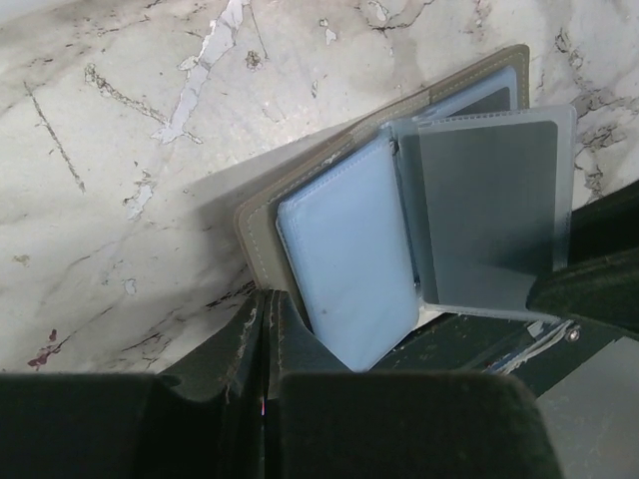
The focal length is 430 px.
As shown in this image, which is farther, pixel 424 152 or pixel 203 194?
pixel 424 152

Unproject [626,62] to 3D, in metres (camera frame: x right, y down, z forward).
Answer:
(0.173, -0.100, 0.255)

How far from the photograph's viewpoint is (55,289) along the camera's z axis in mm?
129

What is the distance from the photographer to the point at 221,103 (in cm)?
13.9

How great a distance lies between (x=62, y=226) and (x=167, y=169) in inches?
1.41

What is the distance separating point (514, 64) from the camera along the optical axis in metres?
0.201

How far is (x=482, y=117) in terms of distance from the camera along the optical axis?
153 millimetres

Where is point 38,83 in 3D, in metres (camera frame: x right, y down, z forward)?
(-0.075, -0.042, 0.110)

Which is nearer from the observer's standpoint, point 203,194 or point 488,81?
point 203,194

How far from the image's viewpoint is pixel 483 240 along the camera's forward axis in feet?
0.575

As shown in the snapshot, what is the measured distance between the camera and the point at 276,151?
0.155 metres

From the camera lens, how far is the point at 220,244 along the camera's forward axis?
0.509 feet

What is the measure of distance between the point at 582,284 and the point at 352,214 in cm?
8.1

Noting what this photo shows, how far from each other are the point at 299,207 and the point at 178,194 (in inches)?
1.60

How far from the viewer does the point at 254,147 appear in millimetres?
150

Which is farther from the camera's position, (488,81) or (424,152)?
(488,81)

